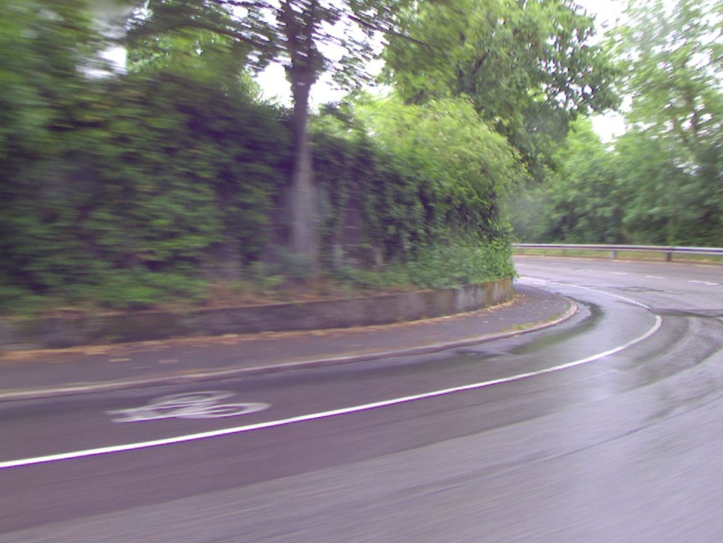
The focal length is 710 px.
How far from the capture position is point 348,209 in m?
13.0

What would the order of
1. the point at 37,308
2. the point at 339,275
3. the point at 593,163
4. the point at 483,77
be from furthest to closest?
the point at 593,163 > the point at 483,77 > the point at 339,275 > the point at 37,308

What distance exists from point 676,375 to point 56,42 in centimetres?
844

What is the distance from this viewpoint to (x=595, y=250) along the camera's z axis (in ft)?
136

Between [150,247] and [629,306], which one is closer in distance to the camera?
[150,247]

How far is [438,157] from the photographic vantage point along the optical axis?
16.2m

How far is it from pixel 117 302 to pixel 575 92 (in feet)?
62.0

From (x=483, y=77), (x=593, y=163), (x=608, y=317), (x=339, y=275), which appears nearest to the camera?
(x=339, y=275)

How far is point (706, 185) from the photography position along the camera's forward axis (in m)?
37.5

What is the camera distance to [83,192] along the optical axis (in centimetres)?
912

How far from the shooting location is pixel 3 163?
8.04 metres

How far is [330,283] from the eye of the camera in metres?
11.5

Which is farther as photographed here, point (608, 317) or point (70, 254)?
point (608, 317)

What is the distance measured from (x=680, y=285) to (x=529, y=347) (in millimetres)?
15680

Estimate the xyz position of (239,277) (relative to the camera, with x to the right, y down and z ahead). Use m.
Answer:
(-1.85, 0.08, 10.66)

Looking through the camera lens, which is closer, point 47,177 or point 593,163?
point 47,177

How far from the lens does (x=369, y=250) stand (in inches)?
530

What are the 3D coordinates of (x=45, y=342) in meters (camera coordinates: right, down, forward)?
(-3.73, 0.81, 8.17)

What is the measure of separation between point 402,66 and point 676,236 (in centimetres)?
3074

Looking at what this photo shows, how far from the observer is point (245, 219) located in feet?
36.2

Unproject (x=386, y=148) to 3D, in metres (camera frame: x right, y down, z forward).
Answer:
(0.46, -2.28, 13.72)

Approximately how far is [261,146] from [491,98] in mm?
9619

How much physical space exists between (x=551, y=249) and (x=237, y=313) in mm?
37190
